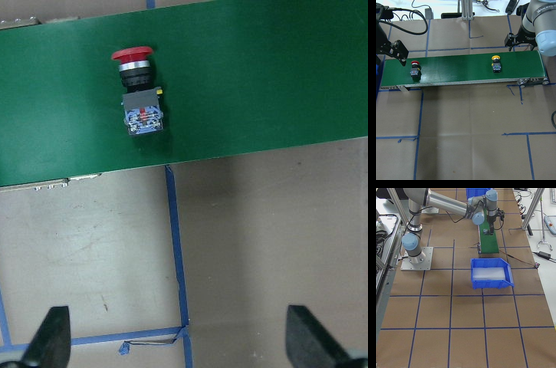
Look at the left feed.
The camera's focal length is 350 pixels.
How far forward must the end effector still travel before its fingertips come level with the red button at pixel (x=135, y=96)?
0.185m in the pointing direction.
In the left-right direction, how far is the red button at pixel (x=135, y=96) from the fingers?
It comes to 0.029m to the left.
